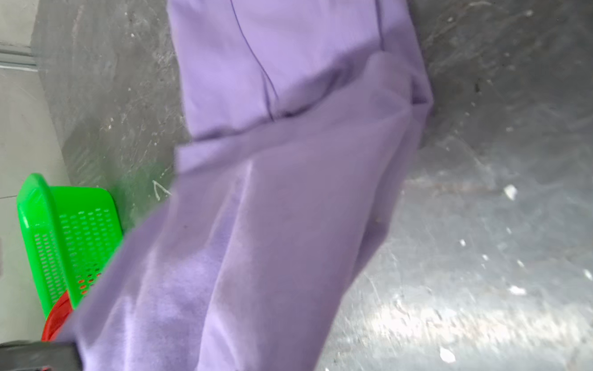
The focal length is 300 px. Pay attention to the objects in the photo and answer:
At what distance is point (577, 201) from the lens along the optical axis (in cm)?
14.8

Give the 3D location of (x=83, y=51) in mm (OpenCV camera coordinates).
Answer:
(-314, -185, 423)

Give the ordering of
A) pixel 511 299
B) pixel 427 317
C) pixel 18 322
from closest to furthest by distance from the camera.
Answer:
pixel 511 299, pixel 427 317, pixel 18 322

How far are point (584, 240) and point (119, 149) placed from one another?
46.6 centimetres

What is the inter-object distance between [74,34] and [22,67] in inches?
12.82

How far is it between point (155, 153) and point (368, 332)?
29.2 centimetres

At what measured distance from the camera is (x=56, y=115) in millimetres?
550

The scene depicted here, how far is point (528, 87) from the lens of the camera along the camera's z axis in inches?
6.02

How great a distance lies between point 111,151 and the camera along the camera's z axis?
42.3 centimetres

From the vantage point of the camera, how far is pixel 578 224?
148 millimetres

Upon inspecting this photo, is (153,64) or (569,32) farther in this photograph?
(153,64)

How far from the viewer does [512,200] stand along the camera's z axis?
0.16 metres

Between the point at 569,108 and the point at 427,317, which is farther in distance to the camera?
the point at 427,317

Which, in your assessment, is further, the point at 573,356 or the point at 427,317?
the point at 427,317

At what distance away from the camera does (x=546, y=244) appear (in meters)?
0.15

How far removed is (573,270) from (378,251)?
89 millimetres

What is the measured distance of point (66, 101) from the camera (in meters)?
0.50

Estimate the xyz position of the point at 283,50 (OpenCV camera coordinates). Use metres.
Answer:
(-0.010, -0.080, 0.200)

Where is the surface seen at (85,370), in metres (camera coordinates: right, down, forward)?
(-0.111, 0.091, 0.137)

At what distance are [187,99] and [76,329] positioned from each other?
0.19m

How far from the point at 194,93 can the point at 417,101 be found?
0.574ft

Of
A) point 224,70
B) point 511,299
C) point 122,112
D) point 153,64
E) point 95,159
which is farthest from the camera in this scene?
point 95,159

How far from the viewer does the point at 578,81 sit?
14.4cm
